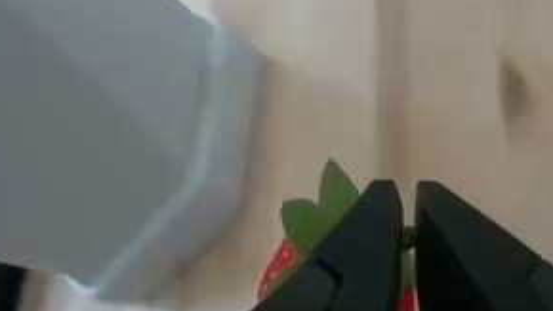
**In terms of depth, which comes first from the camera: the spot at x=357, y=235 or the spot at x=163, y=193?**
spot at x=357, y=235

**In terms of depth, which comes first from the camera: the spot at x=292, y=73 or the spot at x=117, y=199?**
spot at x=117, y=199

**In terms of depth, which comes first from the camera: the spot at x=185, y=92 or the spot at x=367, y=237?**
spot at x=367, y=237

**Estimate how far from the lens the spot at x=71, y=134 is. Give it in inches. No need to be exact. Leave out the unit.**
8

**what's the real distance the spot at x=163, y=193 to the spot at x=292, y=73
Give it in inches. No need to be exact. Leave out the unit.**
3

